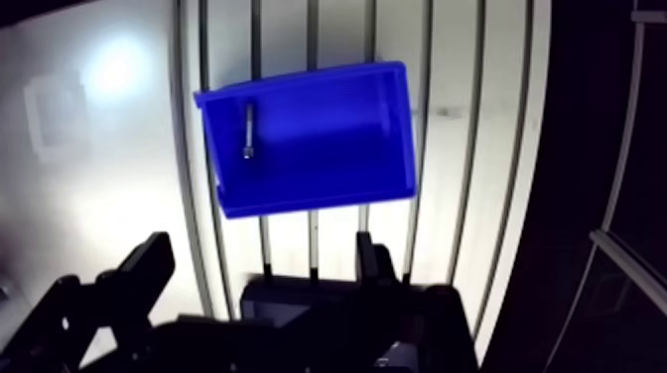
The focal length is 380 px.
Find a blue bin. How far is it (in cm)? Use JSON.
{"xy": [328, 115], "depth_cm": 33.3}
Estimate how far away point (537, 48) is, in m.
0.30
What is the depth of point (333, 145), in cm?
34.4
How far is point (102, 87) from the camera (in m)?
0.32
